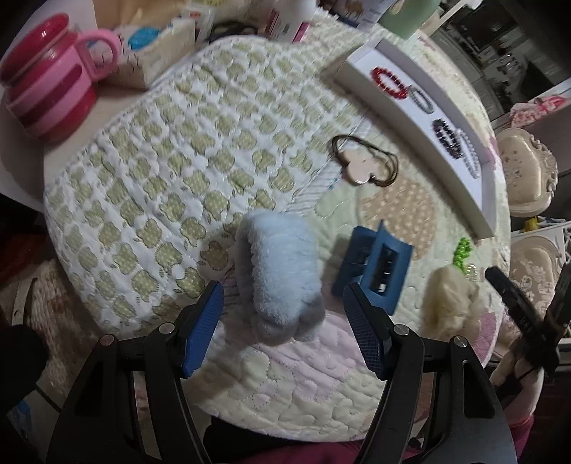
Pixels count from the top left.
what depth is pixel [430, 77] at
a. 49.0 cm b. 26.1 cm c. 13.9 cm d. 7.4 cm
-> b
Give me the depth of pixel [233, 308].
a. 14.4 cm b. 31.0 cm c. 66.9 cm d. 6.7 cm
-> a
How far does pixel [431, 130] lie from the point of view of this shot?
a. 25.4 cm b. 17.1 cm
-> a
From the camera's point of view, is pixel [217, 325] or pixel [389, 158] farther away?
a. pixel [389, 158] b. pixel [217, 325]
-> a
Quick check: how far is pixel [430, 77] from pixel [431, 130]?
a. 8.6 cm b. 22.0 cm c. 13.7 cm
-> c
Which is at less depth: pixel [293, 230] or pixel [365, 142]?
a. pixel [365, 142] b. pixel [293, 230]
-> b
